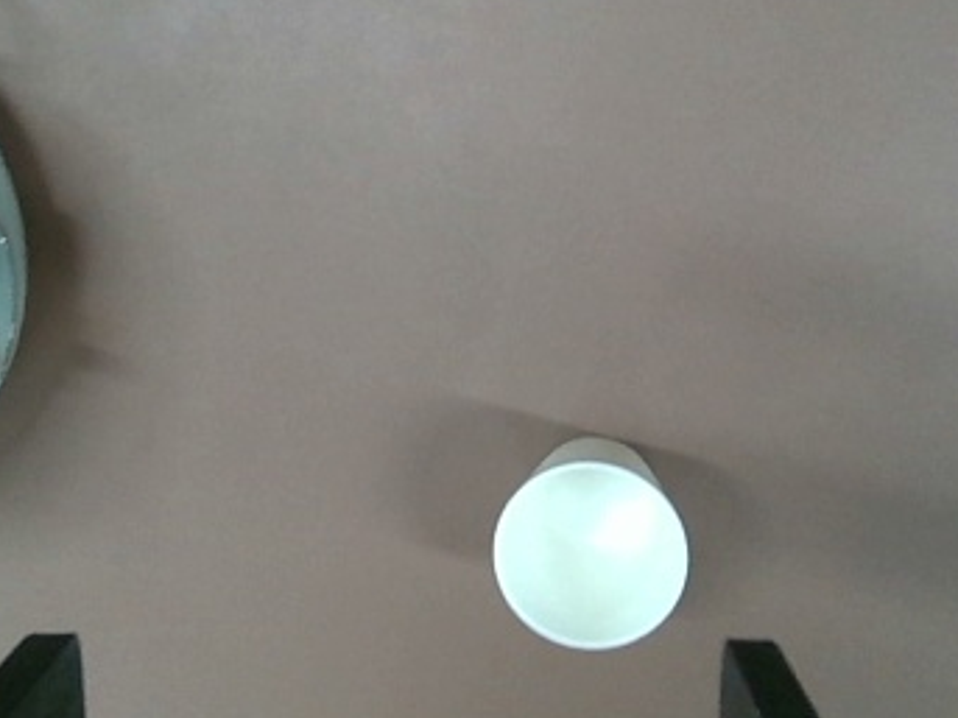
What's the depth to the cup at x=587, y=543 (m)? 0.444 m
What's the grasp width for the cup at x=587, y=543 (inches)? 3.0 in
